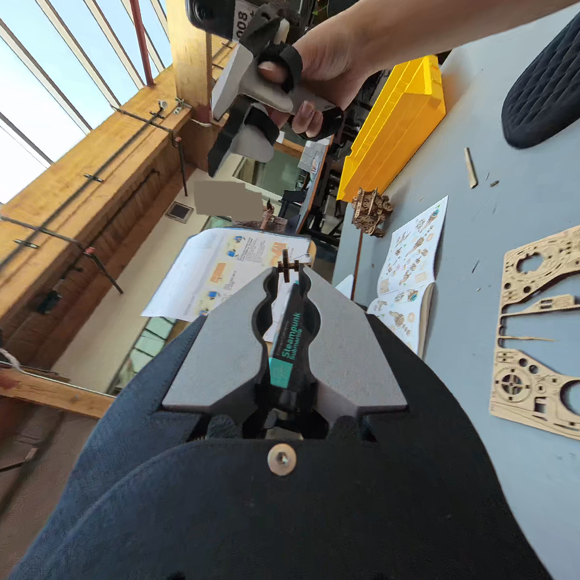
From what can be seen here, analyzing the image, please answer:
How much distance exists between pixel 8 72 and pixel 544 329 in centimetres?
501.9

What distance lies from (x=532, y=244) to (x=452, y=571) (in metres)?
0.299

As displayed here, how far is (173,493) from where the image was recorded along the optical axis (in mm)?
46

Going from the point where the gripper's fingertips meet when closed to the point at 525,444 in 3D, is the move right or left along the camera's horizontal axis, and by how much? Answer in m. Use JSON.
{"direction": "right", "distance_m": 0.185}

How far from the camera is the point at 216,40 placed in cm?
473.4

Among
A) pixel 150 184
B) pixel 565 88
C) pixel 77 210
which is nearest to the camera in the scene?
pixel 565 88

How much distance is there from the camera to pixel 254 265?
2.059 ft

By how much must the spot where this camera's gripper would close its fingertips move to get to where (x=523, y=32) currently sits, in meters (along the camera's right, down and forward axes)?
(0.336, -0.356, 0.197)

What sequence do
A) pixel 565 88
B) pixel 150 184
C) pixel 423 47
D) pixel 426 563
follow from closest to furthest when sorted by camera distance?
1. pixel 426 563
2. pixel 423 47
3. pixel 565 88
4. pixel 150 184

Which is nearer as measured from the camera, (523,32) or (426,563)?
(426,563)

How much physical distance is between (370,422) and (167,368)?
0.059 metres

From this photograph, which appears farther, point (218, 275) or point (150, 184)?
point (150, 184)

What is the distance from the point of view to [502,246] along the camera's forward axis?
0.880ft

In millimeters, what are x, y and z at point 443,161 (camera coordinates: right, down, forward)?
(274, -229, 434)

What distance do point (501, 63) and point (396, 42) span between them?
31.4 cm

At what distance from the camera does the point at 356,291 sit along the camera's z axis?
0.599m

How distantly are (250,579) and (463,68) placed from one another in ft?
2.424

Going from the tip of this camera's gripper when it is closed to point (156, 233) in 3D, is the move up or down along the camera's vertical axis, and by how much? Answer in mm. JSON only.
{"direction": "up", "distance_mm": 1038}

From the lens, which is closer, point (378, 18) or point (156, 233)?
point (378, 18)

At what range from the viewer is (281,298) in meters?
0.575

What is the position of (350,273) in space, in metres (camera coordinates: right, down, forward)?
(0.169, -0.045, 0.682)

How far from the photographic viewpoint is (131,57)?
4.048 m

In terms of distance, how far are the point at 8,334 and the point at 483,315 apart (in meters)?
4.325

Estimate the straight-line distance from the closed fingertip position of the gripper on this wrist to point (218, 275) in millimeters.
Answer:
501

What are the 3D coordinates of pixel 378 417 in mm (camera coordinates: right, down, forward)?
(22, 32, 61)

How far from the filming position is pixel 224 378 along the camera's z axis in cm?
7.1

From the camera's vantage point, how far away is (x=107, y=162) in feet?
10.842
